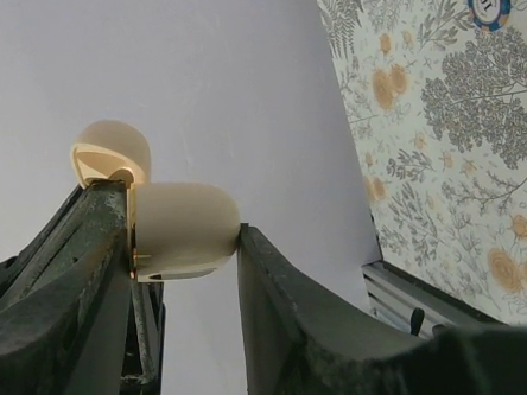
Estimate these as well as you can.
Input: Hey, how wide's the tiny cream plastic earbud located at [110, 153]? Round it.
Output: 2 cm
